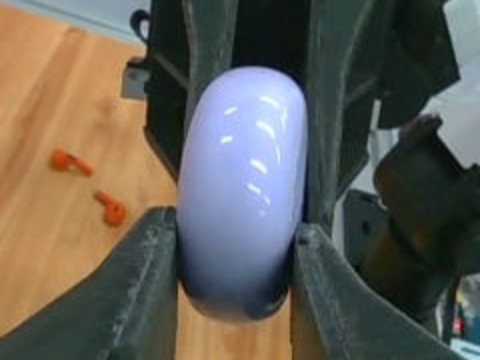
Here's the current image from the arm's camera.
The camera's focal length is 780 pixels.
### open gripper how much for the case @ (245, 175) (cm)?
2.2 cm

### How far does the case @ (245, 175) extend at its longest?
[A] 7.3 cm
[B] 4.5 cm
[B] 4.5 cm

